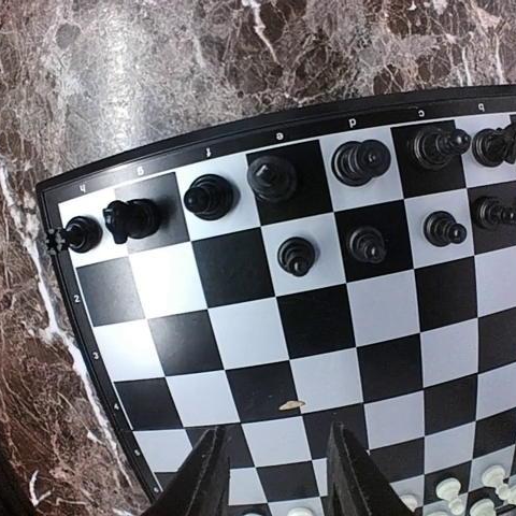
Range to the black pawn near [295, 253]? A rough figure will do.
Approximately 6 in.
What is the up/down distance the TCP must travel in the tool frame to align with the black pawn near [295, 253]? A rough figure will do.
Up by 1 in.
